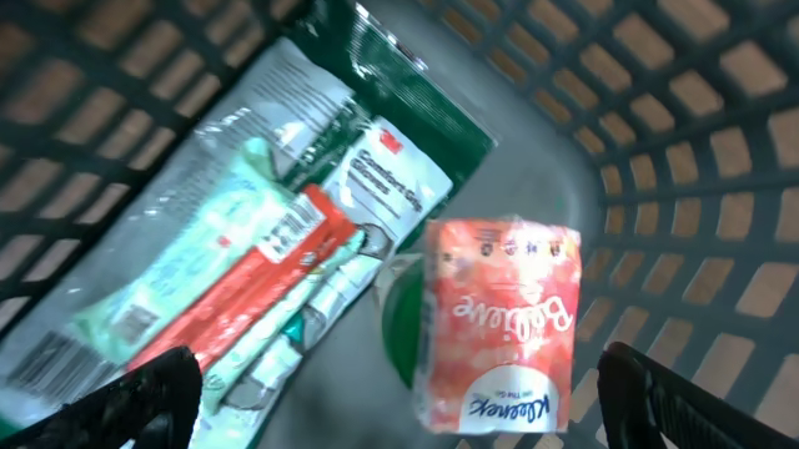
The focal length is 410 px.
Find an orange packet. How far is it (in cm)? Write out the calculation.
Location: (501, 317)
Edges: (421, 321), (573, 334)
Apparent size = √((573 - 421)² + (334 - 321)²) = 153 px
Actual size ≈ 5.5 cm
Depth = focal length · actual size / apparent size = 410 · 5.5 / 153 = 14.7 cm
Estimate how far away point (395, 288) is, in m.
0.175
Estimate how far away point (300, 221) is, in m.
0.194
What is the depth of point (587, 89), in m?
0.211
